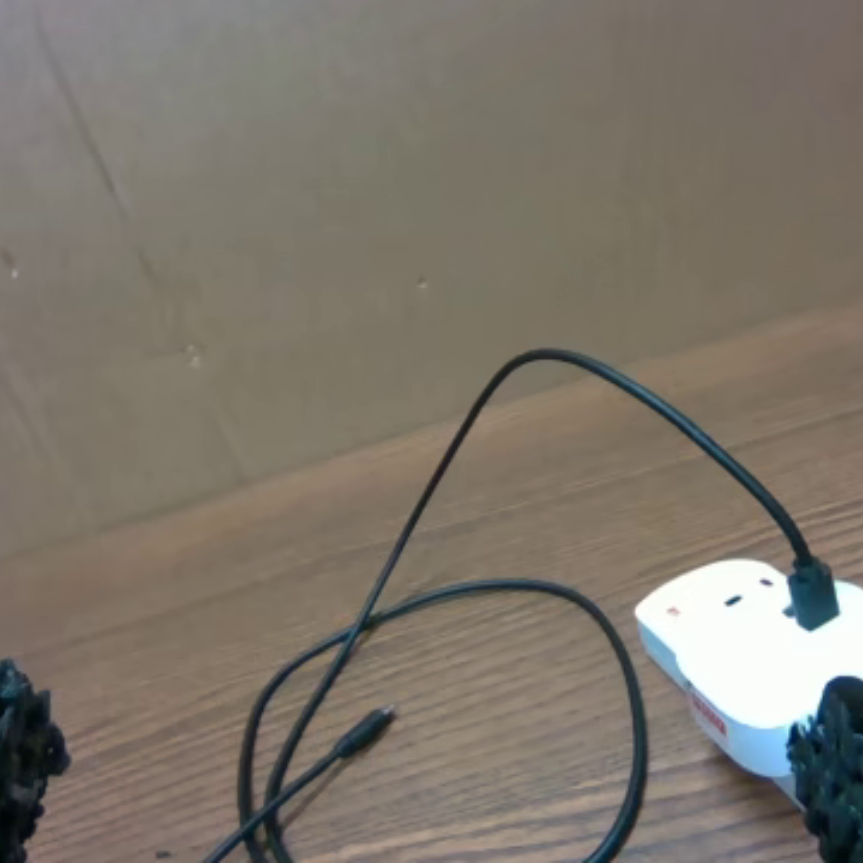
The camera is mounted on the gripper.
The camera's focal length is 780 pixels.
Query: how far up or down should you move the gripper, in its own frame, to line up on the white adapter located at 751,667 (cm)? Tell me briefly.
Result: Move 11.1 centimetres down.
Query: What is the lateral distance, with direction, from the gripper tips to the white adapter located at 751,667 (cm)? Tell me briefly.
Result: About 10.4 centimetres to the right.
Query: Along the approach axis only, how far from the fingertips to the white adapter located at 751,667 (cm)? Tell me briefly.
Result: 13.3 centimetres.
